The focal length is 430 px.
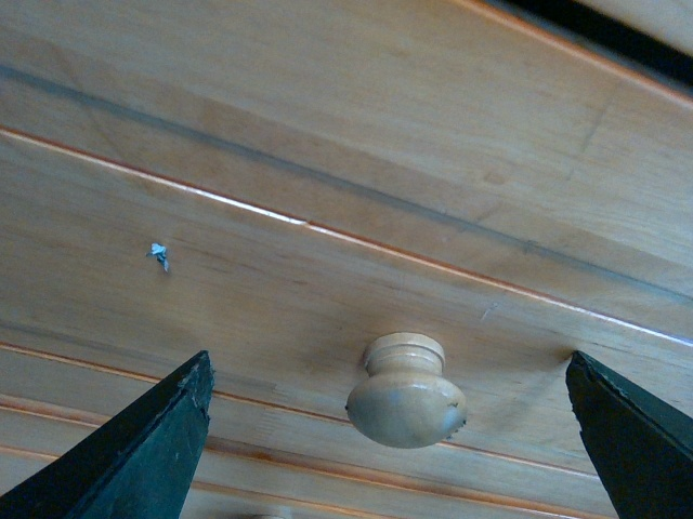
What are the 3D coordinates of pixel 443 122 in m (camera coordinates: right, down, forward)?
(0.014, -0.021, 0.062)

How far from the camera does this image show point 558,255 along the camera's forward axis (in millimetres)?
78

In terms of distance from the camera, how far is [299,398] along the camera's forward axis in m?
0.122

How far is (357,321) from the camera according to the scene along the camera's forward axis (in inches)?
3.74

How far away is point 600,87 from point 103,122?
7.2cm

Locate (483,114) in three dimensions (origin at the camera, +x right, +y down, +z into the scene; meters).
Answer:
(0.019, -0.021, 0.061)

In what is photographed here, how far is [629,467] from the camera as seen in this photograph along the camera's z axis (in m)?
0.080

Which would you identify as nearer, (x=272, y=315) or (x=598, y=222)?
(x=598, y=222)

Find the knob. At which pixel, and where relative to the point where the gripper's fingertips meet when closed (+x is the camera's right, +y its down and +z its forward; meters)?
(406, 395), offset (0.004, 0.004, -0.014)

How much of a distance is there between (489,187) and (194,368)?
0.066 meters

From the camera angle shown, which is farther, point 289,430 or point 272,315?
point 289,430

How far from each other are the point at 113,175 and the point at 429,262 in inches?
2.26

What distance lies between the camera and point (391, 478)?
0.539 ft

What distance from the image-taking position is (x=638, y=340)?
9.5 cm

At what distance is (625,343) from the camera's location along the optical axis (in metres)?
0.095

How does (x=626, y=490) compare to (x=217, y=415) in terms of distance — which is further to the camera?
(x=217, y=415)

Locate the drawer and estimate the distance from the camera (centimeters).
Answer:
[326,184], 7.1 centimeters

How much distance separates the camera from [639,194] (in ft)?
0.222

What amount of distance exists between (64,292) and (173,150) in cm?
5.0
